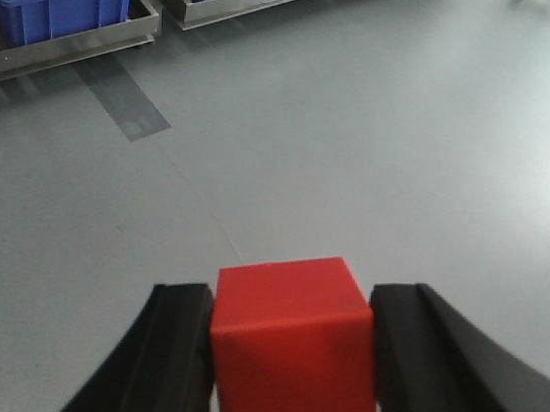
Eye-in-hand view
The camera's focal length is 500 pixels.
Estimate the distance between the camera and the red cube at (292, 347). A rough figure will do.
109 mm.
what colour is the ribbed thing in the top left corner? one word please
blue
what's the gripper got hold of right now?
a red block
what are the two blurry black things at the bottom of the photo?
the gripper's fingers
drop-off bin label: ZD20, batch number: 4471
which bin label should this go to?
it should go to the bin labelled ZD20.
